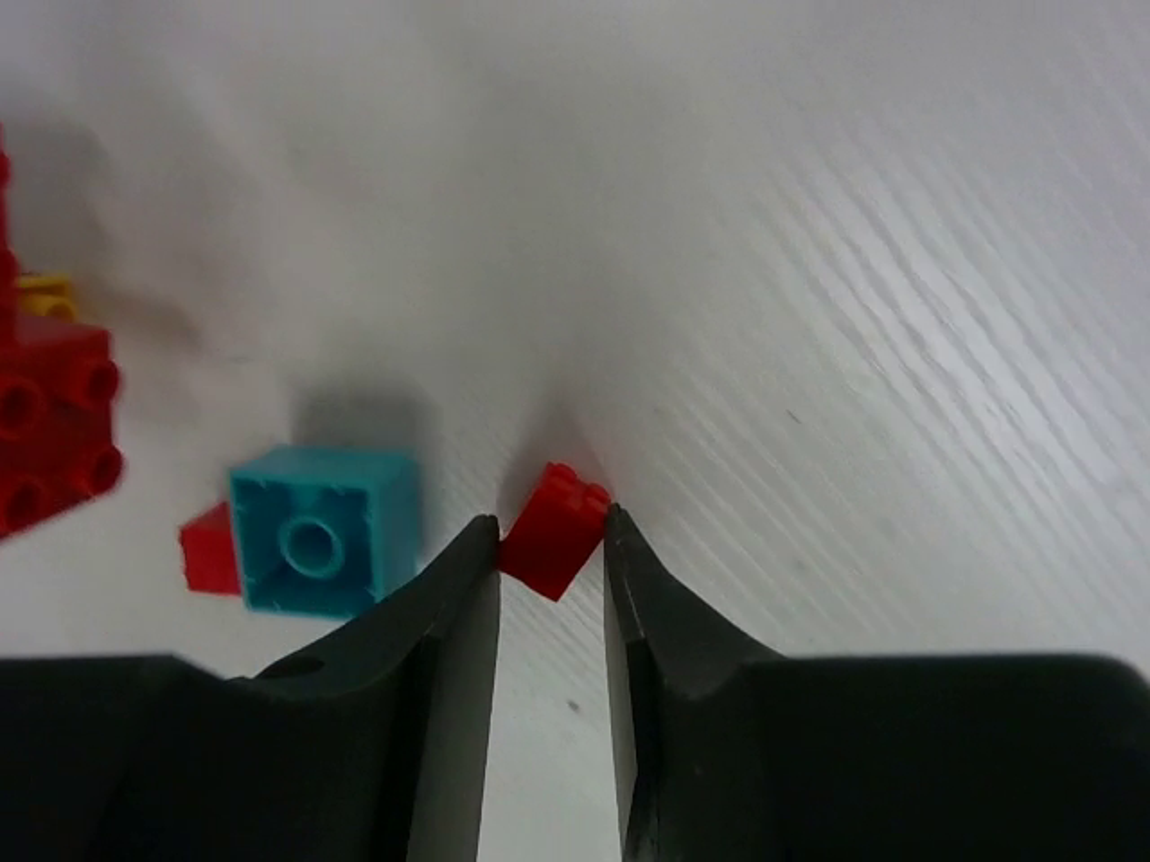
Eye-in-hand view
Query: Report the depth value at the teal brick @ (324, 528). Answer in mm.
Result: approximately 147mm
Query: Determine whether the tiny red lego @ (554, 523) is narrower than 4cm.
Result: yes
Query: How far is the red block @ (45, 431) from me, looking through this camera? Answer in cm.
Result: approximately 11cm
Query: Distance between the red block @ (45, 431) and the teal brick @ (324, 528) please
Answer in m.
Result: approximately 0.05m
